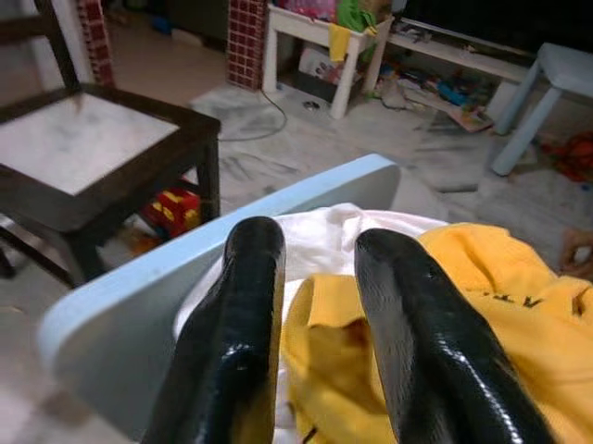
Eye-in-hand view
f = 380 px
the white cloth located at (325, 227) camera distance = 33.6 centimeters
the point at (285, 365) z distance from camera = 22.9 centimeters
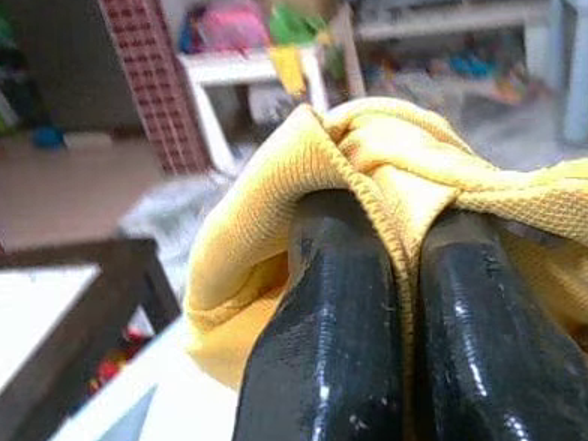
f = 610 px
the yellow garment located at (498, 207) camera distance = 7.9 centimeters
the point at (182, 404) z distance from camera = 40.9 centimeters
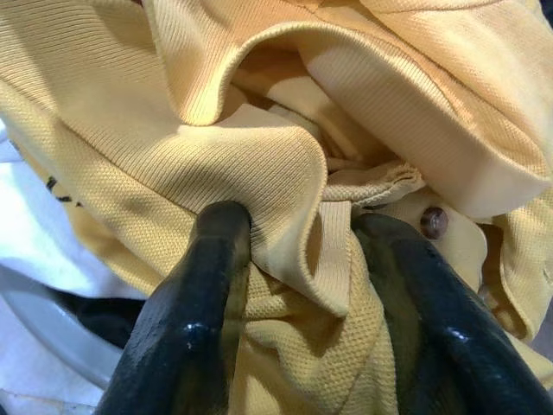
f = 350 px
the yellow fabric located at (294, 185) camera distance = 9.4 centimeters
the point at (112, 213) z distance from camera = 10.7 centimeters
